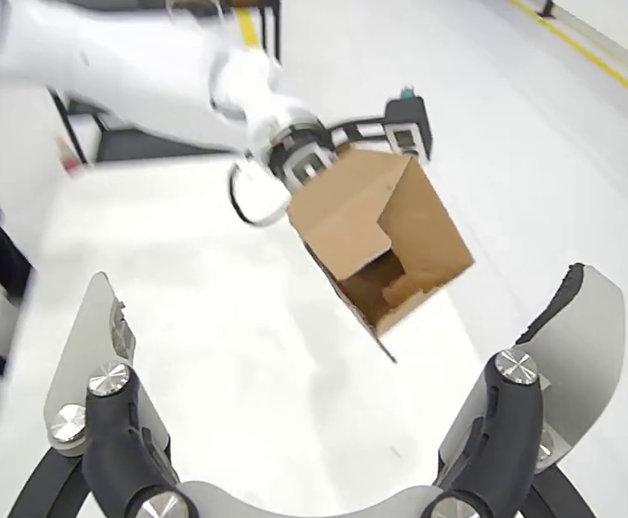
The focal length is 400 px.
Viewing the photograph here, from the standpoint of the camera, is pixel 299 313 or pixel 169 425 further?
pixel 299 313

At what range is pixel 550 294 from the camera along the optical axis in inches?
56.10

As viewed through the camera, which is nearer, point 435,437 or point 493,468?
point 493,468

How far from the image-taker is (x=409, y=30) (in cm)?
274.6

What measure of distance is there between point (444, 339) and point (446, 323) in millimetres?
26

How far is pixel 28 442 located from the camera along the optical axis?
44.7 cm

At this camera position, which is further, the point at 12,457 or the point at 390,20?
the point at 390,20

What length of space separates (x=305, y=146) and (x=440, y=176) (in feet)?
5.07

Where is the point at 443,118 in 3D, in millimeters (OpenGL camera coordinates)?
(644, 730, -2082)

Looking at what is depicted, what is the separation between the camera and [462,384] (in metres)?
0.51

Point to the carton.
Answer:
[383,233]

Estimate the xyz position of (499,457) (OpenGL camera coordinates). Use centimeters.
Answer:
(3.1, -3.4, -6.8)

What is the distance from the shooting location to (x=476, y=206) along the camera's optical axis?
168.6 centimetres

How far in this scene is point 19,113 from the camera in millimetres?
1958

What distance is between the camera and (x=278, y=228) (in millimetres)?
661

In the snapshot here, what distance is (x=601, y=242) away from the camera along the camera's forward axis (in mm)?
1593

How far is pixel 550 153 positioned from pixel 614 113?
0.73 m

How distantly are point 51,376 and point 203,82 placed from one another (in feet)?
1.29
